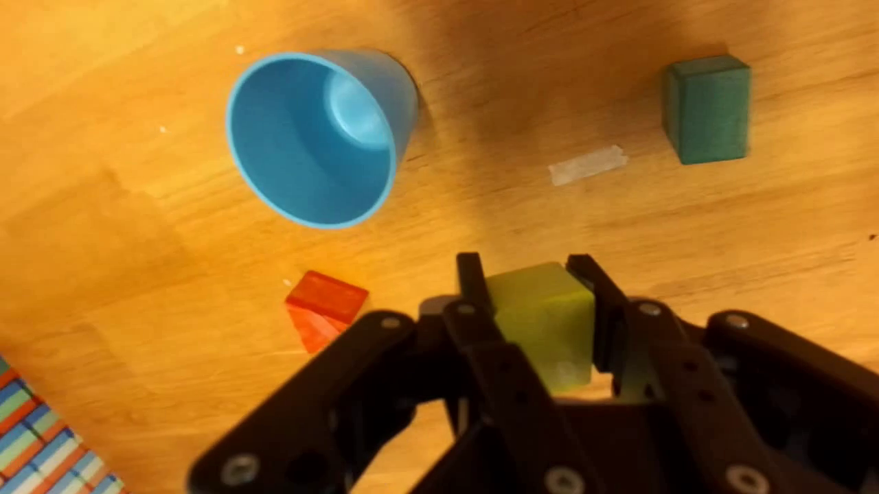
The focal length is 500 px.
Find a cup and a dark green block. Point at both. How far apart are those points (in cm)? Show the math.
Cup: at (391, 86), depth ≈ 26.7 cm
Dark green block: at (714, 113), depth ≈ 24.6 cm
Offset across the image ≈ 16.1 cm
Depth offset = 26.7 - 24.6 = 2.1 cm
Straight-line distance = sqrt(offset across the image^2 + depth offset^2) = sqrt(16.1^2 + 2.1^2) = 16.2 cm
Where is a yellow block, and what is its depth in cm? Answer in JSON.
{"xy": [549, 329], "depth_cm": 14.1}
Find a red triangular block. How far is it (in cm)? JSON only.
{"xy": [327, 302], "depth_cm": 37.6}
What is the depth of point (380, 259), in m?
0.37
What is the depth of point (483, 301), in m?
0.13
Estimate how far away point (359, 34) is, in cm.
29.9
